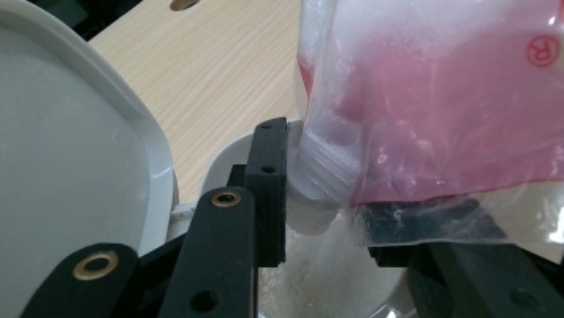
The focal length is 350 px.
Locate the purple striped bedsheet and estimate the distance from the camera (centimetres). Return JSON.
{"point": null, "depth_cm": null}
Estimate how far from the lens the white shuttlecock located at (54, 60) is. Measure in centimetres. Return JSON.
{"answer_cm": null}
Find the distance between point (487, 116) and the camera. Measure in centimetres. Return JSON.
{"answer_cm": 6.1}
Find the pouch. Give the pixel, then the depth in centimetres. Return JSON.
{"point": [469, 78], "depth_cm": 6.2}
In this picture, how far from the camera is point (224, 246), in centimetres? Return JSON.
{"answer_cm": 6.3}
